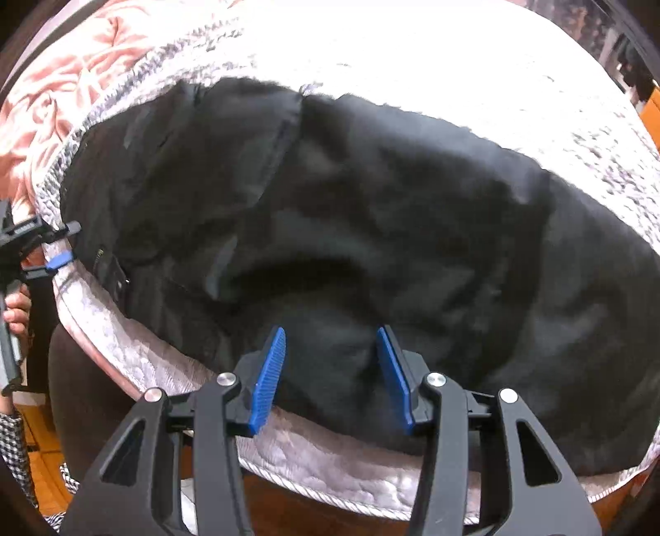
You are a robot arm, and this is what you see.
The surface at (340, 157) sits 0.142 metres from the camera.
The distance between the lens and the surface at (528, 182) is 0.120 metres.
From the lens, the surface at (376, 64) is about 0.205 metres away.
